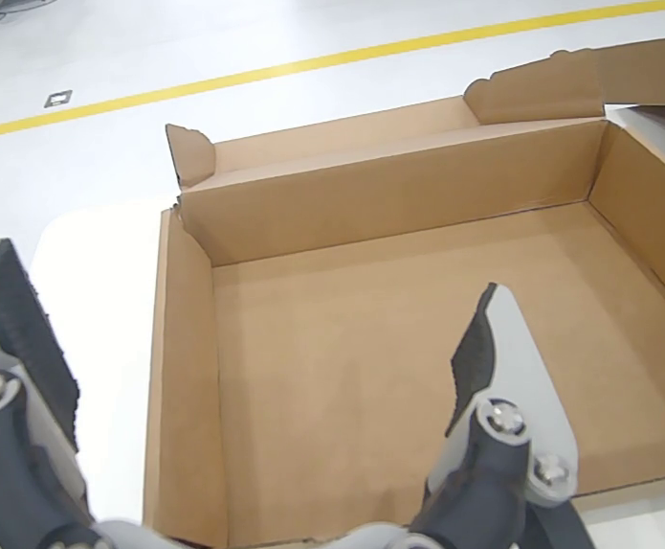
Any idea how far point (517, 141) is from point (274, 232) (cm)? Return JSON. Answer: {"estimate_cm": 18.1}
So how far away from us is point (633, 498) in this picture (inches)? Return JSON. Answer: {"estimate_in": 8.1}
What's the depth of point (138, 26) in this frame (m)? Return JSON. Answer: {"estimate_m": 2.403}
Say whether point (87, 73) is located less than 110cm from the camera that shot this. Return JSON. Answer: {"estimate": false}
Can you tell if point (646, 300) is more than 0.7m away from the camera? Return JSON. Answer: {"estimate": false}
